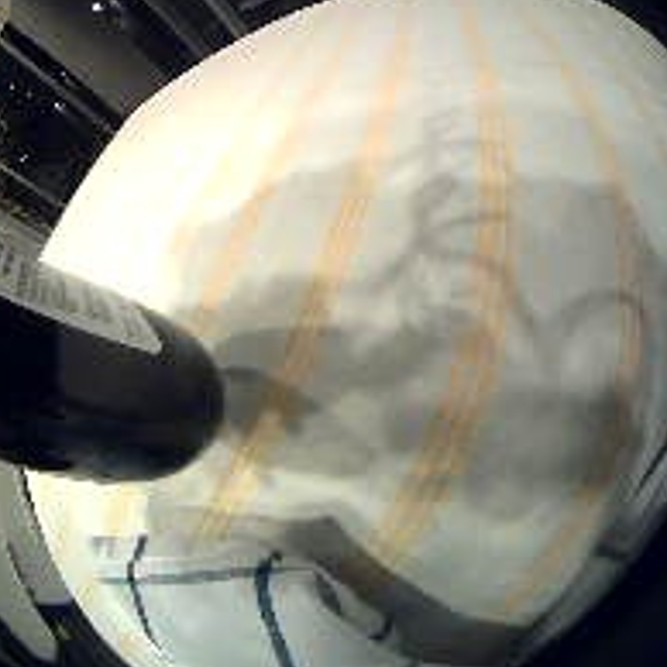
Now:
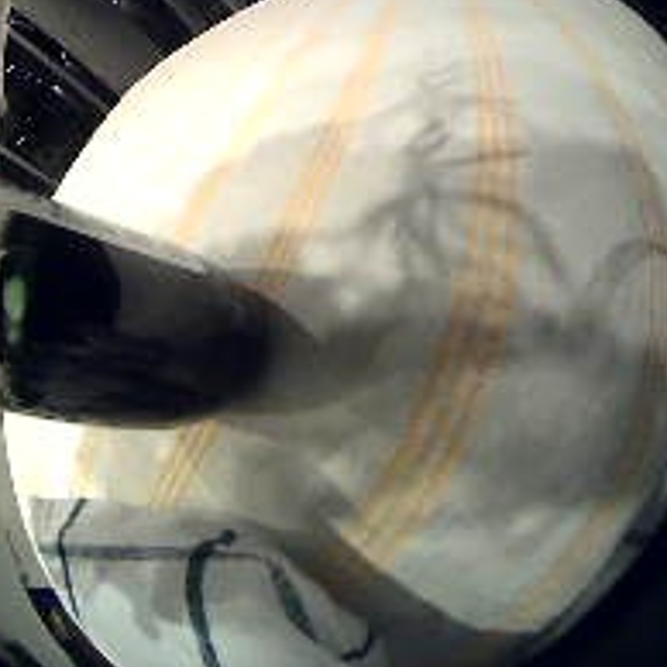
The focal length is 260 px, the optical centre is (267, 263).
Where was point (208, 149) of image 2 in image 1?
[218, 192]
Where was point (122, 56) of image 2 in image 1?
[123, 78]
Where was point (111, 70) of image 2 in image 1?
[113, 92]
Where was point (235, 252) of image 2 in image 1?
[253, 302]
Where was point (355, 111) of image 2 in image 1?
[359, 162]
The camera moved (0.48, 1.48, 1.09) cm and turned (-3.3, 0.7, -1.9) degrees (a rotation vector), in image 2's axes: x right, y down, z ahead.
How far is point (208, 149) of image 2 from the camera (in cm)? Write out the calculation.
Match in image 1: (218, 192)
Lens distortion: too large to triangulate
Depth by eye ≈ 16.0 cm
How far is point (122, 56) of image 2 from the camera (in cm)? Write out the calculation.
Match in image 1: (123, 78)
Lens distortion: too large to triangulate
Depth by eye ≈ 162.1 cm
